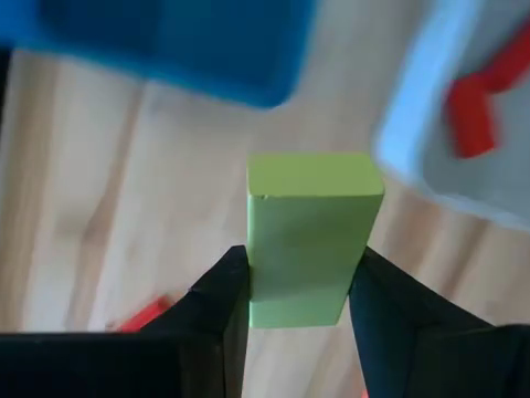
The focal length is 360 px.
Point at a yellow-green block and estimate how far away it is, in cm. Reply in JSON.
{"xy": [316, 191], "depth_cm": 7.8}
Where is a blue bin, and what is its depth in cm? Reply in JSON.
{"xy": [215, 45], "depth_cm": 26.1}
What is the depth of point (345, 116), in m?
0.28
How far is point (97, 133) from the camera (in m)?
0.27
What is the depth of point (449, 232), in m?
0.31
